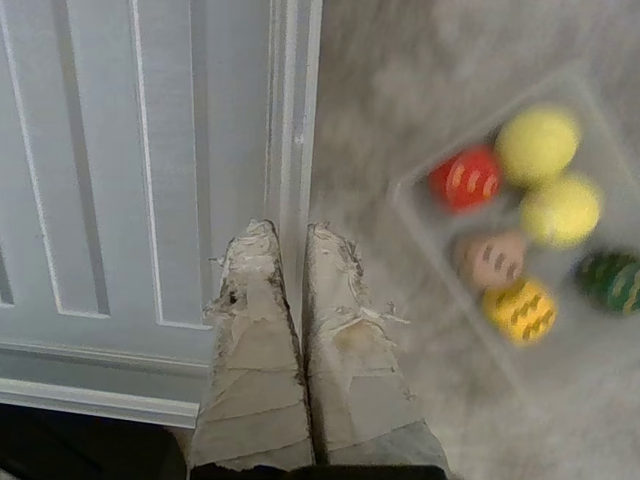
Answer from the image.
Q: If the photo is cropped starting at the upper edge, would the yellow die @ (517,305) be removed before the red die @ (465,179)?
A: no
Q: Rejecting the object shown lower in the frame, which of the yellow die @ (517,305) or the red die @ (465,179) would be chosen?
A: the red die
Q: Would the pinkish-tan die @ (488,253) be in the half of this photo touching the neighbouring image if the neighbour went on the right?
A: yes
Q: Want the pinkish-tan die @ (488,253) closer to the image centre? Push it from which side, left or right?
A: right
